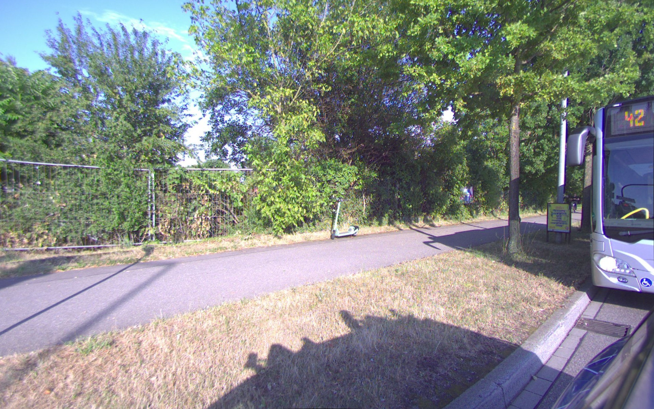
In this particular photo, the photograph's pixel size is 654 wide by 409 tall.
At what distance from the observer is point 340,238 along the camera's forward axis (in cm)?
948

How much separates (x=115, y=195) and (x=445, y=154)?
12130mm

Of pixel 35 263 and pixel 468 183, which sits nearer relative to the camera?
pixel 35 263

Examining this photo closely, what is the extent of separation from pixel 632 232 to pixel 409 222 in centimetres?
906

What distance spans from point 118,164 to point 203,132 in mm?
4233

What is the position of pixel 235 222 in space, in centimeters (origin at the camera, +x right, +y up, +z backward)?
(-251, -60, -974)

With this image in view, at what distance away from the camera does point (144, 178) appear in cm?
782

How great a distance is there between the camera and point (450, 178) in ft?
55.7

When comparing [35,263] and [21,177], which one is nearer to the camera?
[35,263]

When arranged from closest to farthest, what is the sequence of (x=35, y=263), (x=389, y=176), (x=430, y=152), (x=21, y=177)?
(x=35, y=263) < (x=21, y=177) < (x=389, y=176) < (x=430, y=152)

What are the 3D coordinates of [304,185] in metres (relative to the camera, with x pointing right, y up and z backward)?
(-0.54, 0.43, -10.15)

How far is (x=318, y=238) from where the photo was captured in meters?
9.37

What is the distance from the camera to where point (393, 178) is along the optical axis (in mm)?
13199

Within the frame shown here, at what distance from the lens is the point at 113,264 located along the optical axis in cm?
595

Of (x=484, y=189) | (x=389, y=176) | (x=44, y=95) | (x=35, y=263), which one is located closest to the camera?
(x=35, y=263)

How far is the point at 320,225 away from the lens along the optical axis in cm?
1022

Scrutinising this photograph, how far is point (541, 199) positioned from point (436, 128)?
62.2 ft

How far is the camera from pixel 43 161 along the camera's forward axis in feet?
24.2

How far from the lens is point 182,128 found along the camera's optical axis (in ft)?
31.6

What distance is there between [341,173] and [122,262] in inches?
261

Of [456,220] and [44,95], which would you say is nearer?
[44,95]

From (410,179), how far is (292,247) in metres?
7.73

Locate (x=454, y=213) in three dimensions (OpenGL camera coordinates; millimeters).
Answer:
(6478, -599, -16626)
